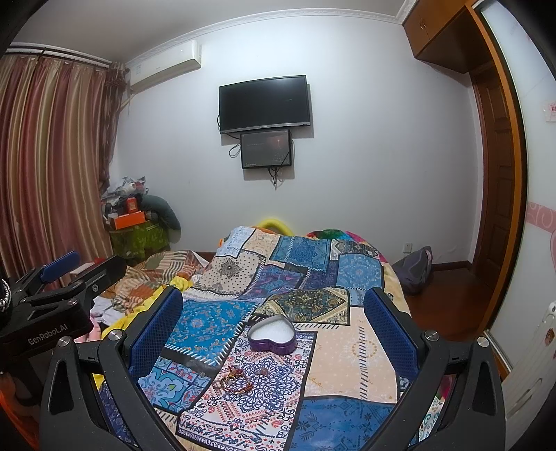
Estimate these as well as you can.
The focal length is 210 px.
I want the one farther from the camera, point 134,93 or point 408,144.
point 134,93
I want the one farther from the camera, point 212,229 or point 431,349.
point 212,229
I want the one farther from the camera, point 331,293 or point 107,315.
point 107,315
